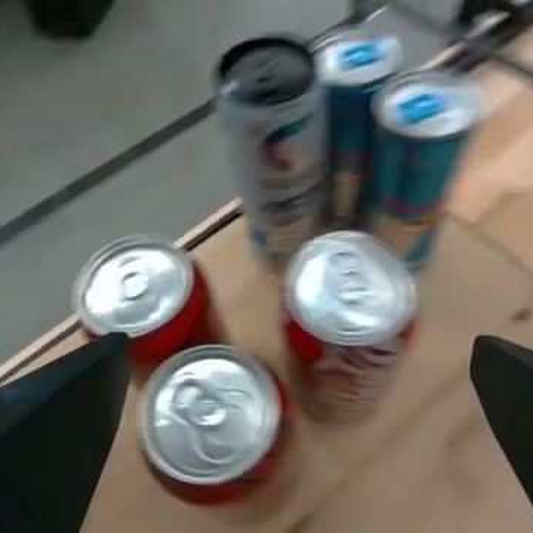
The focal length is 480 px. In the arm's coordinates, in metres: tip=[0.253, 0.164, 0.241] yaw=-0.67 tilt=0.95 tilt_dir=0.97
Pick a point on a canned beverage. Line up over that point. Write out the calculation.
Canned beverage: at (348, 310)
Going straight down, the gripper lands at: (313, 501)
Error right in the image ≈ 0.019 m
Error up in the image ≈ 0.053 m
Image right, in the arm's axes = (cos(yaw), sin(yaw)) = (cos(-0.67), sin(-0.67)) = (0.784, -0.621)
Image up, in the arm's axes = (-sin(yaw), cos(yaw)) = (0.621, 0.784)
Move = error right × image right + error up × image up = 0.019 × (0.784, -0.621) + 0.053 × (0.621, 0.784) = (0.048, 0.030) m
Target = tip + move = (0.253, 0.164) + (0.048, 0.030) = (0.301, 0.194) m
Length of the move = √(0.048² + 0.030²) = 0.057 m
Lined up before the move (within 0.02 m)? 0.057 ≥ 0.02, so no
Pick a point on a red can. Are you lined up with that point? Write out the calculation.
Red can: at (141, 287)
Going straight down, the gripper lands at: (313, 501)
Error right in the image ≈ -0.072 m
Error up in the image ≈ 0.070 m
Image right, in the arm's axes = (cos(yaw), sin(yaw)) = (cos(-0.67), sin(-0.67)) = (0.784, -0.621)
Image up, in the arm's axes = (-sin(yaw), cos(yaw)) = (0.621, 0.784)
Move = error right × image right + error up × image up = -0.072 × (0.784, -0.621) + 0.070 × (0.621, 0.784) = (-0.013, 0.100) m
Target = tip + move = (0.253, 0.164) + (-0.013, 0.100) = (0.240, 0.264) m
Length of the move = √((-0.013)² + 0.100²) = 0.101 m
Lined up (within 0.02 m)? 0.101 ≥ 0.02, so no
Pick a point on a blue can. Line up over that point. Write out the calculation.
Blue can: at (359, 57)
Going straight down, the gripper lands at: (313, 501)
Error right in the image ≈ 0.040 m
Error up in the image ≈ 0.204 m
Image right, in the arm's axes = (cos(yaw), sin(yaw)) = (cos(-0.67), sin(-0.67)) = (0.784, -0.621)
Image up, in the arm's axes = (-sin(yaw), cos(yaw)) = (0.621, 0.784)
Move = error right × image right + error up × image up = 0.040 × (0.784, -0.621) + 0.204 × (0.621, 0.784) = (0.158, 0.135) m
Target = tip + move = (0.253, 0.164) + (0.158, 0.135) = (0.411, 0.299) m
Length of the move = √(0.158² + 0.135²) = 0.208 m
Lined up before the move (within 0.02 m)? 0.208 ≥ 0.02, so no
